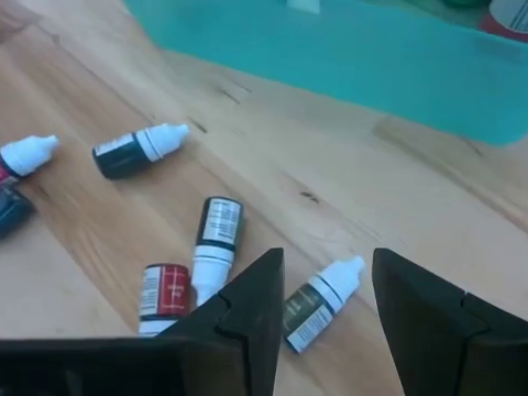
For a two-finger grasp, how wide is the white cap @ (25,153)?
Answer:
1.6 cm
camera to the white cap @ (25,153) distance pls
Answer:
18.5 cm
